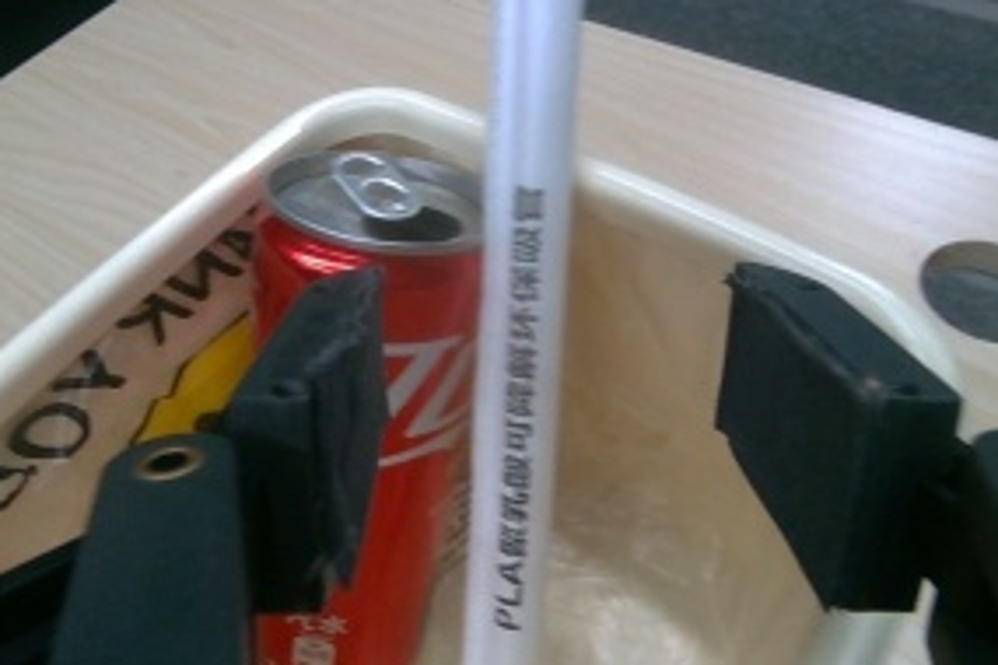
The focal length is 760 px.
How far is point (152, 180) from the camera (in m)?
0.40
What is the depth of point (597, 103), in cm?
39.0
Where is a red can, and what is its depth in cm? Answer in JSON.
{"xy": [365, 208], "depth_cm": 16.1}
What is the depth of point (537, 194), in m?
0.15
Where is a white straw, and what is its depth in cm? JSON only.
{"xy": [520, 302], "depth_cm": 15.5}
